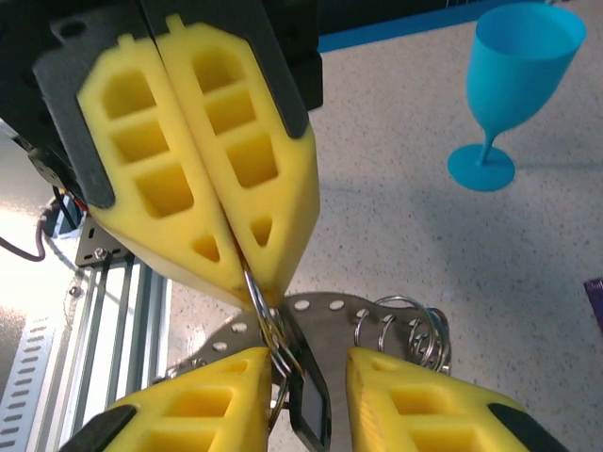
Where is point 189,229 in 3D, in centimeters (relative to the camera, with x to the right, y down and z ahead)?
(-2.3, 0.0, 7.7)

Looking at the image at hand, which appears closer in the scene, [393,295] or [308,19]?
[308,19]

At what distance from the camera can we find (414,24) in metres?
0.641

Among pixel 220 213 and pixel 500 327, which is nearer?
pixel 220 213

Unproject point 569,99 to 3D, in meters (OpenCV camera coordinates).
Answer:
(0.350, -0.172, 0.479)

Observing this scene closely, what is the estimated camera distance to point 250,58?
8.4cm

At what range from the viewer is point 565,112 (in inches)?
18.41

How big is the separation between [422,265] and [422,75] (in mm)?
322

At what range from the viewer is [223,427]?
2.29 inches

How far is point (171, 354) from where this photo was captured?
36.2 centimetres

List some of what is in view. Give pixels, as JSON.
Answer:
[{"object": "keyring", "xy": [267, 323]}, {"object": "key", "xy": [308, 407]}]

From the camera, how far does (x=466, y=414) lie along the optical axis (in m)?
0.060

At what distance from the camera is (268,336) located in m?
0.087

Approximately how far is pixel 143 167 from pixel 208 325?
322 mm

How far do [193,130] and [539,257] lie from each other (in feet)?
1.274

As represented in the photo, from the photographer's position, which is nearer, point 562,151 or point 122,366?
point 122,366

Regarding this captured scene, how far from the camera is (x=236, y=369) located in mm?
80

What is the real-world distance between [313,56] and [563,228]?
36.9 cm
